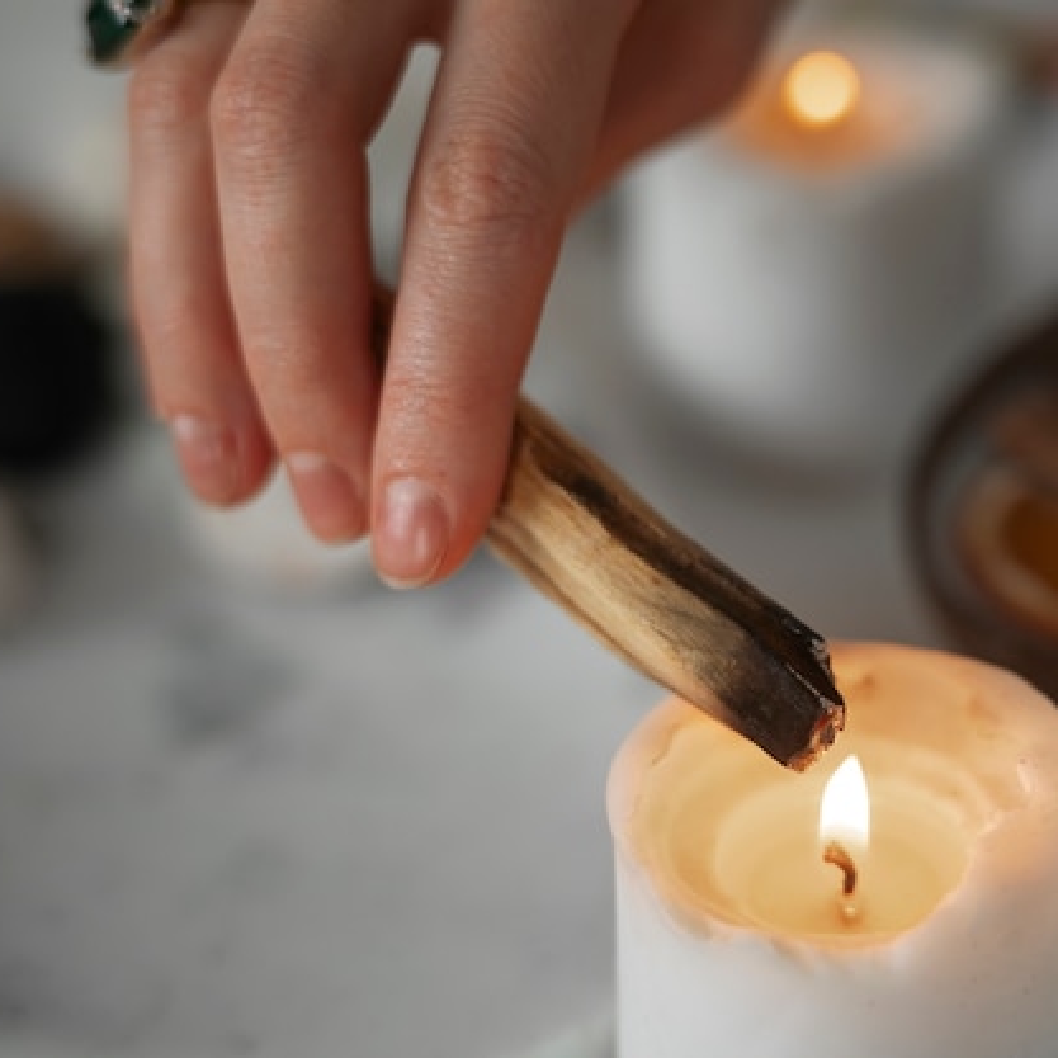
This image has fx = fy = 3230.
How far apart, point to point, are the wooden stick seen at (660, 594) and the white pillar candle seen at (818, 237)?
161 mm

40 mm wide hole, the wooden stick seen at (660, 594) pass or not
yes

How wide is the white pillar candle seen at (818, 237), so I know how far to open the claw?
62 mm

Give me the depth of the candle rim seen at (1033, 759).
394 mm

In this image, which is closer: the white pillar candle seen at (818, 237) or the wooden stick seen at (660, 594)?
the wooden stick

